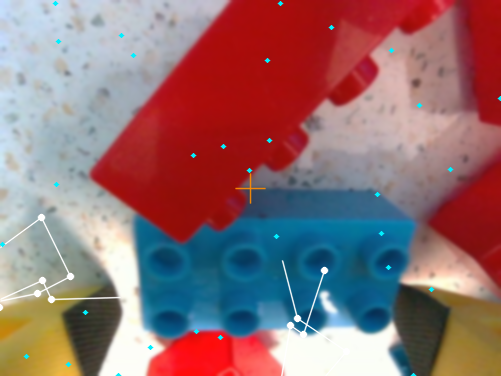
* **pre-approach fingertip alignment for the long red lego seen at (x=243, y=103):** 0.2 cm left, 6.3 cm up
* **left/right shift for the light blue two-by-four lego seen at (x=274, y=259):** 0.4 cm right
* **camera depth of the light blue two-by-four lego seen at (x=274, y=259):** 7.0 cm
